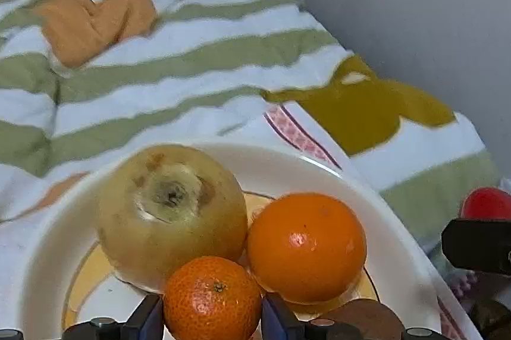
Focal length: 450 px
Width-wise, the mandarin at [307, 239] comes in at six centimetres.
